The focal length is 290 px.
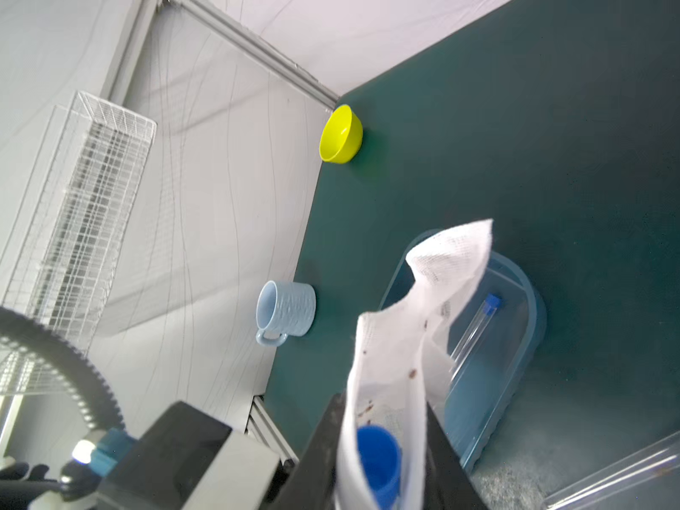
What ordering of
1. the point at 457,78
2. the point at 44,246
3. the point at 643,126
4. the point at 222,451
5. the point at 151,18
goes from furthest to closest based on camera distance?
1. the point at 151,18
2. the point at 44,246
3. the point at 457,78
4. the point at 643,126
5. the point at 222,451

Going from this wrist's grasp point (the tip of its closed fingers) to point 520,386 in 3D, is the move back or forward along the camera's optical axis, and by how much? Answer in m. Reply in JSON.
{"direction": "forward", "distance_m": 0.169}

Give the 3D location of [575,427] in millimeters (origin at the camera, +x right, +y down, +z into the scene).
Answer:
(201, 138, 225)

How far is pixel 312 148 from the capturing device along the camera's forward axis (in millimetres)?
737

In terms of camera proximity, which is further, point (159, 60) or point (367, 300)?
point (159, 60)

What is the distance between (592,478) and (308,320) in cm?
46.2

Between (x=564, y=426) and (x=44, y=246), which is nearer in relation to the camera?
(x=564, y=426)

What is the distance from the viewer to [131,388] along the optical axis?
59.9cm

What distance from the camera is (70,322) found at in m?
0.52

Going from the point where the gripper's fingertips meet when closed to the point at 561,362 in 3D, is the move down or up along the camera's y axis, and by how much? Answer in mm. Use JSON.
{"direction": "down", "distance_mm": 43}

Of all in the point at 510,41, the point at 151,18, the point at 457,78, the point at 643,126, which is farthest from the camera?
the point at 151,18

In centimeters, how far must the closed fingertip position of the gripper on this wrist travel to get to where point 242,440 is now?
5.1

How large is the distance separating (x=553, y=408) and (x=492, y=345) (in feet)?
0.23

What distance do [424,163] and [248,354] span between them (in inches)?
22.39

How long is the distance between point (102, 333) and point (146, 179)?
27.2cm

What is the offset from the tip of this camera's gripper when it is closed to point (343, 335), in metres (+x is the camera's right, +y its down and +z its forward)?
(-0.002, 0.083, 0.410)

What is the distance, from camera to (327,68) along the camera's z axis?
647mm

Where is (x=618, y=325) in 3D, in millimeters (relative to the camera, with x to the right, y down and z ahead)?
(232, 55, 215)

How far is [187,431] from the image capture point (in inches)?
4.31

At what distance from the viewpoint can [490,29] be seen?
1.296ft

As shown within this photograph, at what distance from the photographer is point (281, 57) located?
646 millimetres

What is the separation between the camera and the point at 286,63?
653 millimetres

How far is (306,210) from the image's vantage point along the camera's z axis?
742mm

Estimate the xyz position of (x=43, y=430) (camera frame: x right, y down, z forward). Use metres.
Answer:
(-0.493, 0.274, 0.545)

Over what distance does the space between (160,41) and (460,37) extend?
541mm

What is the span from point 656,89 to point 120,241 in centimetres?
75.5

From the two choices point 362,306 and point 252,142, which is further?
point 252,142
